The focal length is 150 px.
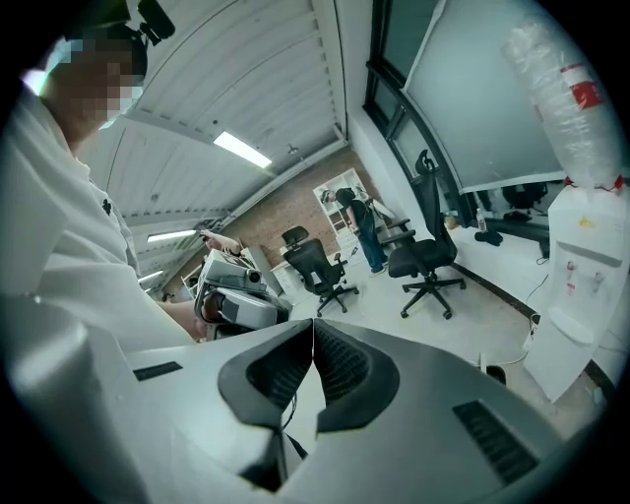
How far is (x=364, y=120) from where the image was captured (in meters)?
1.892

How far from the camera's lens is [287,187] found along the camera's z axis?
3.396 meters

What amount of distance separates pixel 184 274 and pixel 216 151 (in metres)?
4.833

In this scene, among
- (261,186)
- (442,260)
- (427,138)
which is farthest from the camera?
(261,186)

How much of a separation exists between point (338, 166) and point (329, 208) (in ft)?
3.247

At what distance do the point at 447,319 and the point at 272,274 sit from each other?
363.1 centimetres

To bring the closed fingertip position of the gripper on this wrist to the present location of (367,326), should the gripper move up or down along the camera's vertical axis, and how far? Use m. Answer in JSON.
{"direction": "down", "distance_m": 0.709}

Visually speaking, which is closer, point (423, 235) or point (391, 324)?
point (391, 324)

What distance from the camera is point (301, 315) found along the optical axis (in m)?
2.183

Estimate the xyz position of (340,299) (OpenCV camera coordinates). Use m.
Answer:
(0.360, 0.735, 2.084)

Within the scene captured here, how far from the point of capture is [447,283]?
106.4 centimetres

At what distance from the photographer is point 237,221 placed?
12.643 feet

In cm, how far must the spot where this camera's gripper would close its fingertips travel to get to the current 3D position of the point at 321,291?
176.0

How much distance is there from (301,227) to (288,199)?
6.979 ft

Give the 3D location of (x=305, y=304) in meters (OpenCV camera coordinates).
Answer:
(-0.167, 0.963, 2.486)

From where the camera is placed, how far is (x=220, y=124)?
1.336 m

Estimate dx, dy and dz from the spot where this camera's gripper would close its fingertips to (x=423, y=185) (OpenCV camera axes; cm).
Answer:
(85.1, -55.0, 85.1)

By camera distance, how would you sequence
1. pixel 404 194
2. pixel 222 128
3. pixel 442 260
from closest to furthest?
pixel 442 260 < pixel 222 128 < pixel 404 194

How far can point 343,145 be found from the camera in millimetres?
2821

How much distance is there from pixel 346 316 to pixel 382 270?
1.005 meters

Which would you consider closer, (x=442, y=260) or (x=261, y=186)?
(x=442, y=260)

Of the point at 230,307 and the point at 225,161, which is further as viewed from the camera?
the point at 225,161

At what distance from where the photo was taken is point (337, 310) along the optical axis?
185.8 centimetres

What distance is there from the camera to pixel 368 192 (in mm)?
3080

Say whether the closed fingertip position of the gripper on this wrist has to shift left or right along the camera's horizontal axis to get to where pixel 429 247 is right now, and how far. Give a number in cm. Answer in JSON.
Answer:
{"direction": "right", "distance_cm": 96.1}

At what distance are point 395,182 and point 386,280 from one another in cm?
149.0

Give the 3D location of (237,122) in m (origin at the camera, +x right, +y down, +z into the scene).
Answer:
(-1.018, -1.665, 1.468)
